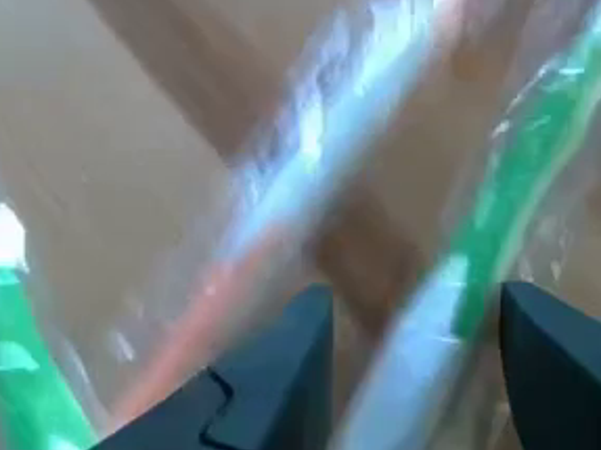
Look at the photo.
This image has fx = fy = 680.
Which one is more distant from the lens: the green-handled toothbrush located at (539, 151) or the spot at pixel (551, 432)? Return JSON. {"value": "green-handled toothbrush located at (539, 151)"}
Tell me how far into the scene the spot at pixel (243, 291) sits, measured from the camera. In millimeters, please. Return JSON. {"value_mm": 119}
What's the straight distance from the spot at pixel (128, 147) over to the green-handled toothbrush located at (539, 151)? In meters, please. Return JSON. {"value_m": 0.075}
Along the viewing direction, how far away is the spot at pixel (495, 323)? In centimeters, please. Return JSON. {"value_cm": 11.1}
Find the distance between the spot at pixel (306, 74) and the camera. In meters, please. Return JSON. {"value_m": 0.127}
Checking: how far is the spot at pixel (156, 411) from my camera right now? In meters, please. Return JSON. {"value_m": 0.067}
